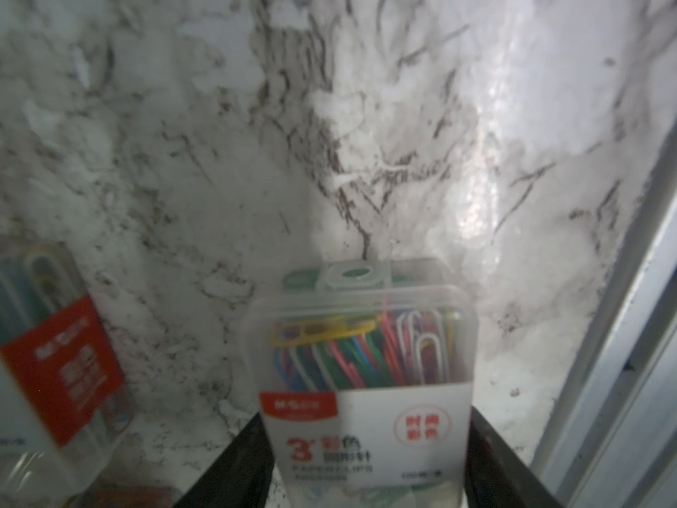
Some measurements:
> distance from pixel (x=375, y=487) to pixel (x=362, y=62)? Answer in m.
about 0.092 m
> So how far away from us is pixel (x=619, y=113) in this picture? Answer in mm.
about 57 mm
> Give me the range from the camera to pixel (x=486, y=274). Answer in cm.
about 7.4 cm
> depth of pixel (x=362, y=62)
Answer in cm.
about 5.9 cm
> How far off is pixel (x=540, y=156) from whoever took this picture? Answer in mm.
about 62 mm
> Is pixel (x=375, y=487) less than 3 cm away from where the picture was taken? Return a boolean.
false
